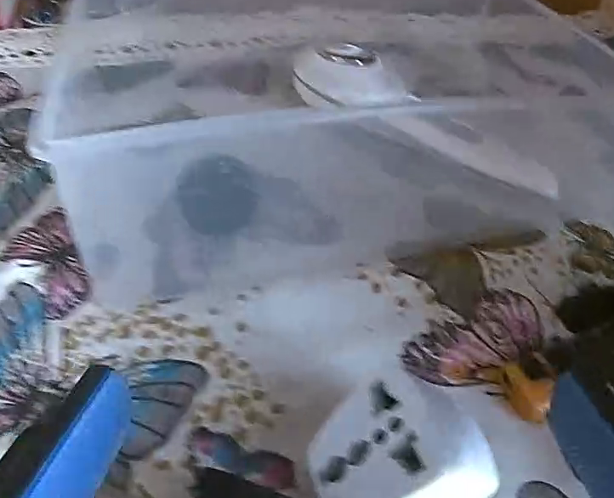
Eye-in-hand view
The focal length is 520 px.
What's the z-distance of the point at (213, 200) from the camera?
156 millimetres
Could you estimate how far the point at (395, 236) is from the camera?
195 millimetres
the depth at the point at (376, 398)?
123 millimetres
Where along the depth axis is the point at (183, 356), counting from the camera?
168 millimetres
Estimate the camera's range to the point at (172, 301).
182 millimetres
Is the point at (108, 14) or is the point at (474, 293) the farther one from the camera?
the point at (108, 14)
